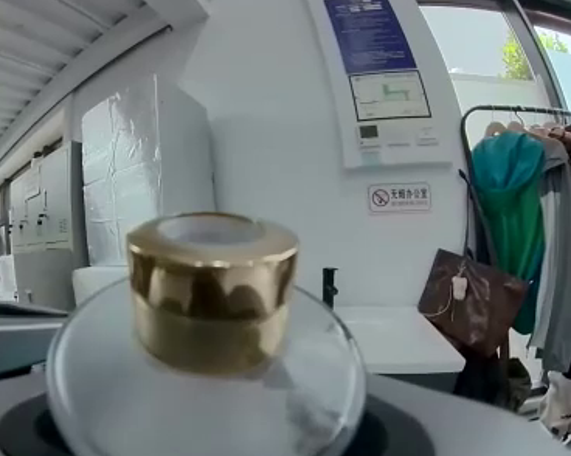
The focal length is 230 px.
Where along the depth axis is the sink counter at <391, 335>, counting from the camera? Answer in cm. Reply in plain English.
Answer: From the viewpoint of this photo, the sink counter at <391, 335> is 69.1 centimeters away.
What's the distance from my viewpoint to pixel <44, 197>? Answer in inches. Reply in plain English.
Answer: In this image, the depth of pixel <44, 197> is roughly 28.9 inches.
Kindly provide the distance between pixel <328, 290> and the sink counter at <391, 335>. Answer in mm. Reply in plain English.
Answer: A string stretched from pixel <328, 290> to the sink counter at <391, 335> would measure 264 millimeters.
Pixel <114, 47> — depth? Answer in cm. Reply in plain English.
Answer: Pixel <114, 47> is at a depth of 112.0 centimeters.
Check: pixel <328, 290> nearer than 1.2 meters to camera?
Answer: Yes
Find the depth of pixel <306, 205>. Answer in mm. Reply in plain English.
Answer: The z-distance from the camera to pixel <306, 205> is 986 millimeters.
